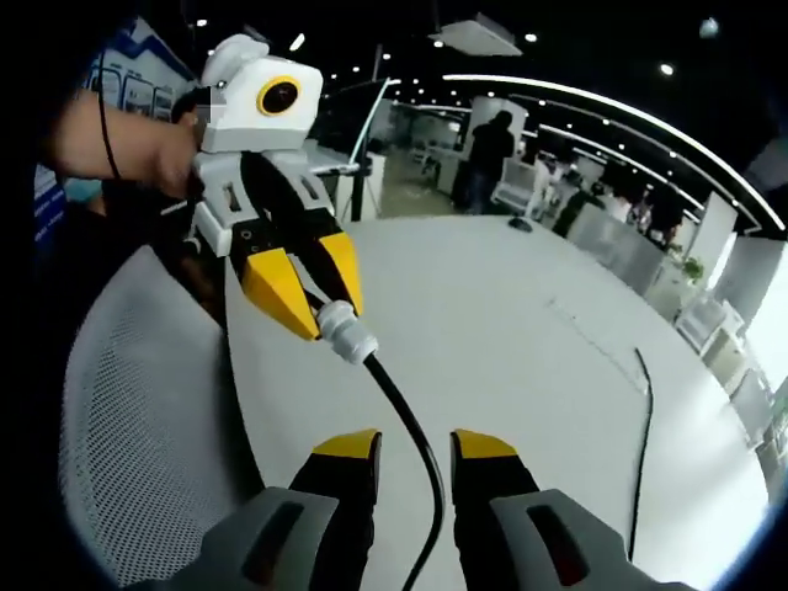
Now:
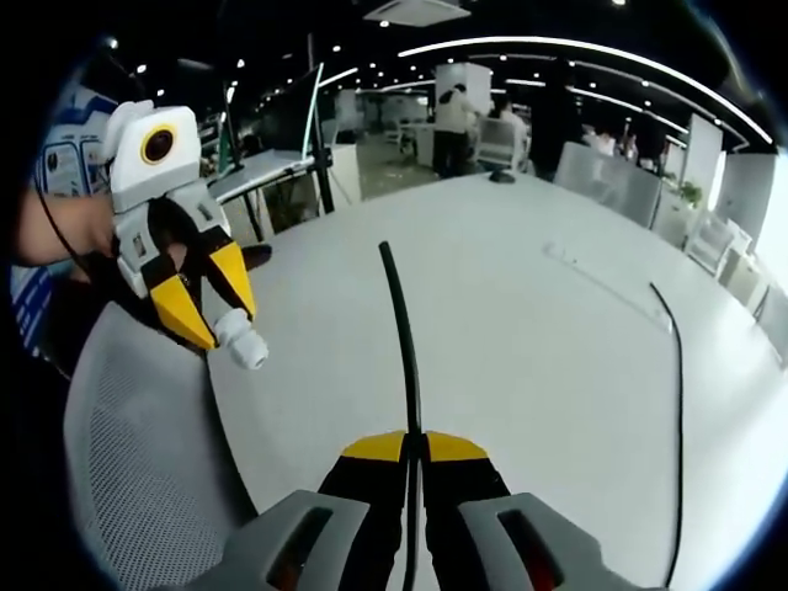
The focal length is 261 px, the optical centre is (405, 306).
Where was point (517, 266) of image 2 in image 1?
[522, 310]
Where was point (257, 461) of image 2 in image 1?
[270, 438]
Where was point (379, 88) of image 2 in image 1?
[416, 104]
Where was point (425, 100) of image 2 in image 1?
[457, 127]
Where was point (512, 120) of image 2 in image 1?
[537, 165]
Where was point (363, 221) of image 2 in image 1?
[389, 237]
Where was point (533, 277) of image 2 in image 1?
[534, 323]
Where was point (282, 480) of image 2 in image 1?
[294, 460]
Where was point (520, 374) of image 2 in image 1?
[512, 402]
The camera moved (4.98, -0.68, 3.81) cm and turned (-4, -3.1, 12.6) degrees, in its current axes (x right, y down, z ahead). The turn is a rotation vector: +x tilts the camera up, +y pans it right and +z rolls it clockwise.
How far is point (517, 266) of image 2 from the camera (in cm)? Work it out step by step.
Same point in image 1: (522, 310)
Lens distortion: too large to triangulate
Depth by eye ≈ 41.2 cm
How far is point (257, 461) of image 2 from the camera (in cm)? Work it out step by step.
Same point in image 1: (270, 438)
Lens distortion: too large to triangulate
Depth by eye ≈ 19.0 cm
